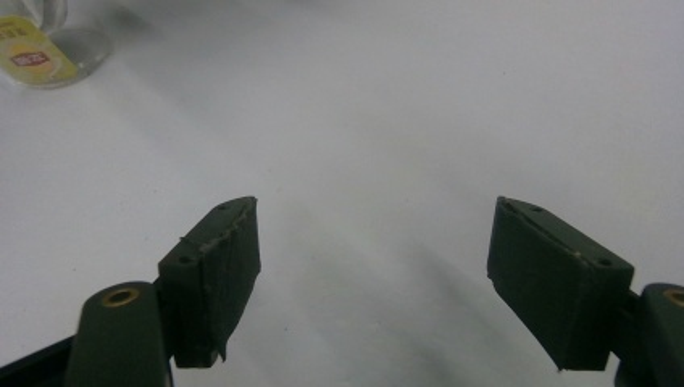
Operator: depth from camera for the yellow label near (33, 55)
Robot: 15.0 centimeters.
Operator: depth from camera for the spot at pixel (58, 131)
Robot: 15.2 centimeters.
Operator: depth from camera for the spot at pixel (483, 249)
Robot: 12.9 centimeters.
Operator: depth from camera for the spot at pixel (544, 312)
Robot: 7.3 centimeters.
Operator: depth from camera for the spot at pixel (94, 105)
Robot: 15.9 centimeters.
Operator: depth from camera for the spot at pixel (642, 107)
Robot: 16.4 centimeters.
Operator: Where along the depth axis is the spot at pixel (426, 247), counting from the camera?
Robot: 12.9 centimeters.
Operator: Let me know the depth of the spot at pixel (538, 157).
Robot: 14.9 centimeters.
